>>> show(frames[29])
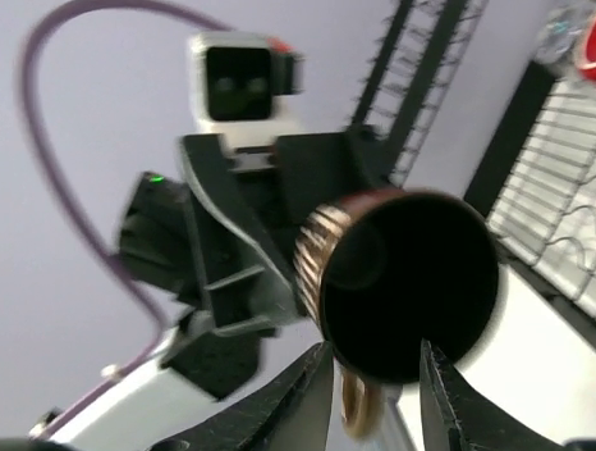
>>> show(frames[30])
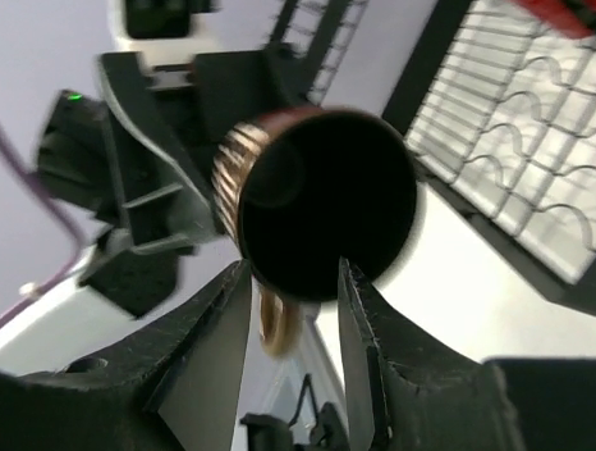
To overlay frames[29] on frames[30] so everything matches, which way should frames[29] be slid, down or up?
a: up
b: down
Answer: a
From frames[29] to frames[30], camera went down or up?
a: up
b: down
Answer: b
